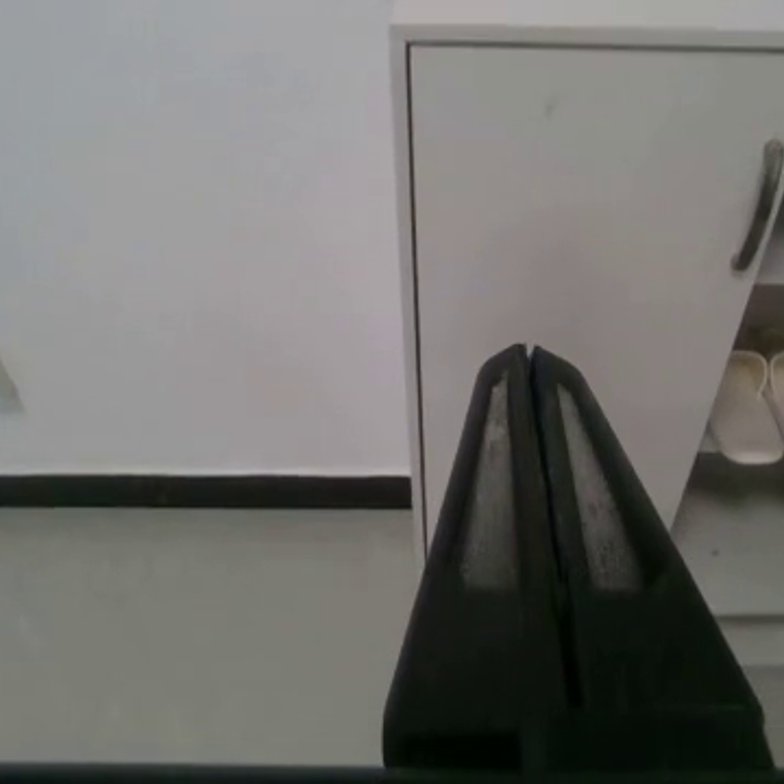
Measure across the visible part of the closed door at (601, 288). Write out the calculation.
Physical span: about 22.3 cm
Edges: (419, 288), (752, 288)
Apparent span = 752 - 419 = 333 px
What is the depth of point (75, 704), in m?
0.830
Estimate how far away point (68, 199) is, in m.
0.718
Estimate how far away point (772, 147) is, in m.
0.414
